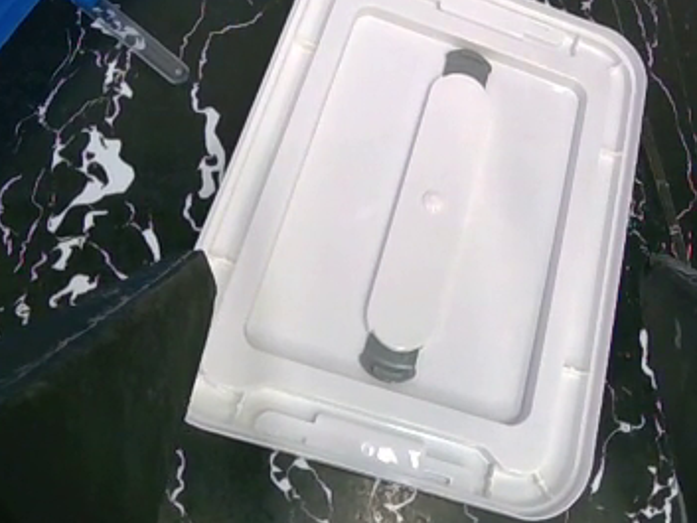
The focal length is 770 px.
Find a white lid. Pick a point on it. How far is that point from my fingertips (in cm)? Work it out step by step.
Where the fingertips would meet: pixel (421, 271), depth ≈ 14.9 cm
White lid: pixel (413, 237), depth ≈ 41.8 cm
Ahead = object depth - fingertip depth = 41.8 - 14.9 = 26.9 cm
Right of the fingertips ≈ -0.8 cm
Down from the fingertips ≈ 1.7 cm
Distance = sqrt(ahead^2 + right^2 + down^2) = sqrt(26.9^2 + (-0.8)^2 + 1.7^2) = 27.0 cm
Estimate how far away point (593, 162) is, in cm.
45.9
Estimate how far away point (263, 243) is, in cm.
39.2
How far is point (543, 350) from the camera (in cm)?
40.9
